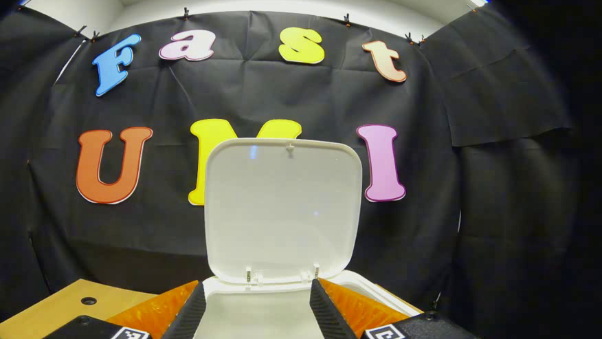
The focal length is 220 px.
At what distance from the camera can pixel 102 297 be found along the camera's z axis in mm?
322

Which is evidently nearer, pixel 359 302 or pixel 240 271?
pixel 359 302

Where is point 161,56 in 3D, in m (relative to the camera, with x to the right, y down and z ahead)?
(-0.506, -0.528, 0.618)

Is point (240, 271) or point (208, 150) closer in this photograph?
point (240, 271)

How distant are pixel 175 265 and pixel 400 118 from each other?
3.056 feet

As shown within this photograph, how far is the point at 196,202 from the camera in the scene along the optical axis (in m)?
0.57

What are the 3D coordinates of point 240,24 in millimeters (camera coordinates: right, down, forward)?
(-217, -736, 739)

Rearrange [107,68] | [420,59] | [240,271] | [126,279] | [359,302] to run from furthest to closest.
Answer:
[420,59] > [107,68] > [126,279] > [240,271] > [359,302]

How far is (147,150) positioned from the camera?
1.840 feet

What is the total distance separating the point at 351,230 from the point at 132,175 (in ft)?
2.07

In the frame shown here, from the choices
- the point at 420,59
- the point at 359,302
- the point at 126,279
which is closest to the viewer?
the point at 359,302

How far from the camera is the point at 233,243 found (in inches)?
9.13

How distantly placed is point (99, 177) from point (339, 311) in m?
0.77

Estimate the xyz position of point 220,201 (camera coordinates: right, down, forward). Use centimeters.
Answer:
(-9.0, 4.0, 23.0)

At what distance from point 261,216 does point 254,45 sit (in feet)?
2.67

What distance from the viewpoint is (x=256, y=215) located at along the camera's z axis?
24.2cm

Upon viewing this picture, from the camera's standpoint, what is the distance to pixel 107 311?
273mm

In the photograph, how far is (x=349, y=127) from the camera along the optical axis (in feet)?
2.52

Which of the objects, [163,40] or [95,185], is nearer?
[95,185]

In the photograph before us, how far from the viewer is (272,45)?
2.484 feet

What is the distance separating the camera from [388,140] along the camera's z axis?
0.74 meters

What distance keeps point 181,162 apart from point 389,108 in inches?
29.83

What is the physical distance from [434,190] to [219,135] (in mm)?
792
